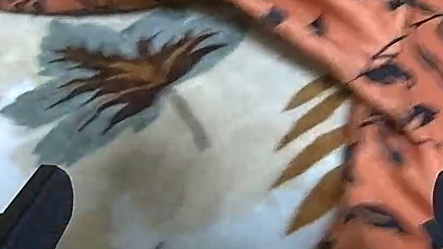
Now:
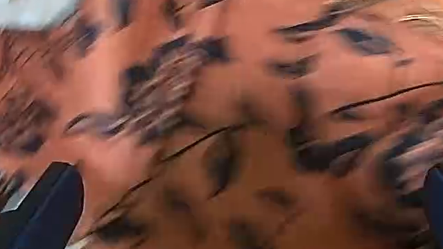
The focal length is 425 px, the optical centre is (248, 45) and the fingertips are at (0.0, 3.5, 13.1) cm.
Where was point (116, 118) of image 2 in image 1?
out of view
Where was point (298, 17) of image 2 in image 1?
out of view
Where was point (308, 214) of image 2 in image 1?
out of view
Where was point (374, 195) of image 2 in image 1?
out of view
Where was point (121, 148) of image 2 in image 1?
[372, 9]
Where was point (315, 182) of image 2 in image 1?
out of view
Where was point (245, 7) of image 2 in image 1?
out of view
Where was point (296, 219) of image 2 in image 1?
out of view
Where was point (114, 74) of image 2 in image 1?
out of view
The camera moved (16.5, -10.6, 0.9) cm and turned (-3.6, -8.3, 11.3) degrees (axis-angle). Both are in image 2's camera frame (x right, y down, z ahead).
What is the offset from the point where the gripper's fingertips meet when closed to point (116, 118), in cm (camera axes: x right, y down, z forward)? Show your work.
In image 1: out of view, so can't triangulate
Estimated depth ≈ 22.0 cm
Right of the camera ≈ -7.1 cm
Down from the camera ≈ 3.9 cm
From the fingertips = (right, down, depth) − fingertips = (-7.1, 3.9, 22.0) − (0.0, 3.5, 13.1) = (-7.1, 0.4, 8.9) cm
Between the fingers? no
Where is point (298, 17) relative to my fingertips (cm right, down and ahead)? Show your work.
In image 1: out of view, so can't triangulate
Estimated depth ≈ 23.8 cm
Right of the camera = (x − centre x) × depth ÷ focal length = (298 − 248) × 23.8 ÷ 425 = 2.8 cm
Down from the camera = (y − centre y) × depth ÷ focal length = (17 − 45) × 23.8 ÷ 425 = -1.6 cm
From the fingertips = (right, down, depth) − fingertips = (2.8, -1.6, 23.8) − (0.0, 3.5, 13.1) = (2.8, -5.1, 10.7) cm
Between the fingers? no
